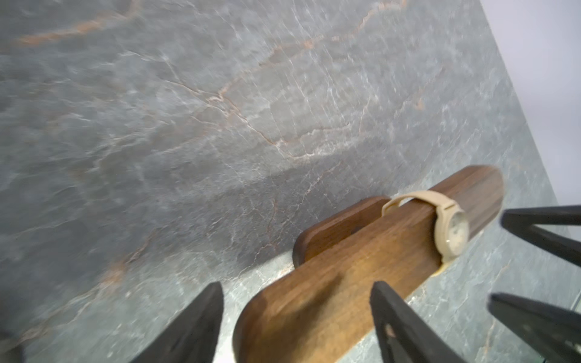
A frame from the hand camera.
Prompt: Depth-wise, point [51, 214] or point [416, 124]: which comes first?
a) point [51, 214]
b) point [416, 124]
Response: a

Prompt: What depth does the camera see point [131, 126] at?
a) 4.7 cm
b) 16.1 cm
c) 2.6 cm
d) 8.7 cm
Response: b

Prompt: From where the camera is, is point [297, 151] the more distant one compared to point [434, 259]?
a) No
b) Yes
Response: b

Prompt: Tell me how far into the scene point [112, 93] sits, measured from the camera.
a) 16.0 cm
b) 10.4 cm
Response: a

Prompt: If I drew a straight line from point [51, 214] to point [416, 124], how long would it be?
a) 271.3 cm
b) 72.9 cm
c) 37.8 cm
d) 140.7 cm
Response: c

